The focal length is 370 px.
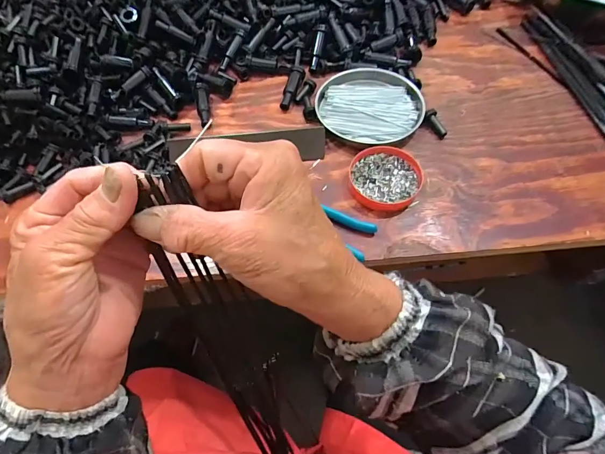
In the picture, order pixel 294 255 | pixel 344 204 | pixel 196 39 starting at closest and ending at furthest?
pixel 294 255
pixel 344 204
pixel 196 39

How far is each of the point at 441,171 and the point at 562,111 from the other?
200mm

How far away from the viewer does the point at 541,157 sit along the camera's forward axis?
484 millimetres

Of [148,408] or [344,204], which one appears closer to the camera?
[344,204]

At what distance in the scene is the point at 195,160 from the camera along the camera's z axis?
192 mm

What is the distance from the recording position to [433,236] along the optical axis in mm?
420

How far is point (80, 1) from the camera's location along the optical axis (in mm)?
522

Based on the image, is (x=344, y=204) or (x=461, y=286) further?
(x=461, y=286)

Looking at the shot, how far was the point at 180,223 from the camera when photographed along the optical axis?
7.02 inches

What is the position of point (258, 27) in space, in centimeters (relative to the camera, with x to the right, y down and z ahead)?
(-6.7, -30.0, 55.6)

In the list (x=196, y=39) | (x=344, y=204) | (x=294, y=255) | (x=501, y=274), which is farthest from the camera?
(x=501, y=274)

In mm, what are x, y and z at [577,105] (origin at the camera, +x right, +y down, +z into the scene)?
(355, -159, 527)

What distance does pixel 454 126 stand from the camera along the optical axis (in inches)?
19.83

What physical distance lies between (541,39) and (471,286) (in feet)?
2.790

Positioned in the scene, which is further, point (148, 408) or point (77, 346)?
point (148, 408)

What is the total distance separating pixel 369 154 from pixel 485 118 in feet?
0.552

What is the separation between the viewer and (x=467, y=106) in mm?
520

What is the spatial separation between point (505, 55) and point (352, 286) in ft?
1.797

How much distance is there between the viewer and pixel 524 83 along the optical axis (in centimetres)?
54.9

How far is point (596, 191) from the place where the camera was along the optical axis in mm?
456

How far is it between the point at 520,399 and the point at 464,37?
55.3 centimetres

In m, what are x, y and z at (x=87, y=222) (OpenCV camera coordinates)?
(-0.102, -0.002, 0.167)

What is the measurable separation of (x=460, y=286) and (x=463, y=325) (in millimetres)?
1161
